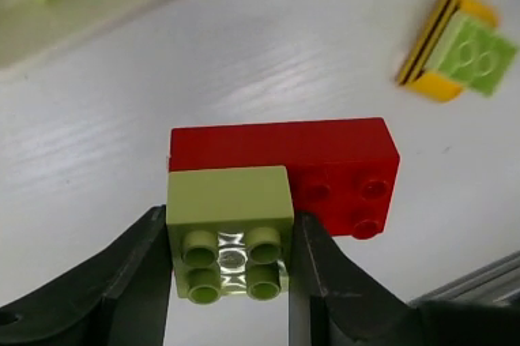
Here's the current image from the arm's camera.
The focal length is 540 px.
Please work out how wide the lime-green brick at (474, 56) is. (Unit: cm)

3.1 cm

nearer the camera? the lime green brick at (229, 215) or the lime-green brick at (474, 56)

The lime green brick

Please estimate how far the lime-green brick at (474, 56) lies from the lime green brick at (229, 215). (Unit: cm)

20.0 cm

